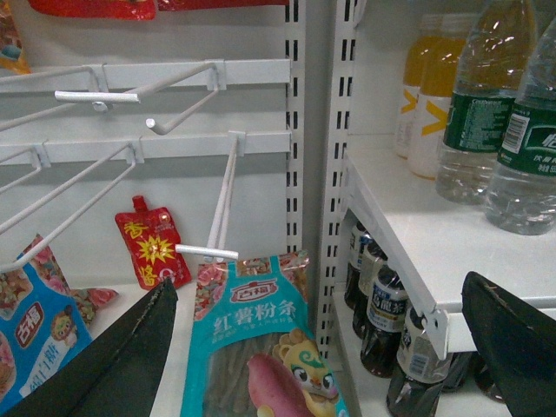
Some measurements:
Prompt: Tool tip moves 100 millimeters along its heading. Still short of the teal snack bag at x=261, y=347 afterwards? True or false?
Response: true

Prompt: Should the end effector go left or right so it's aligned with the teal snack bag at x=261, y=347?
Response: Left.

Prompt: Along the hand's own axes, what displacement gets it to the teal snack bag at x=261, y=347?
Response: 40 millimeters to the left; 306 millimeters down; 226 millimeters forward.

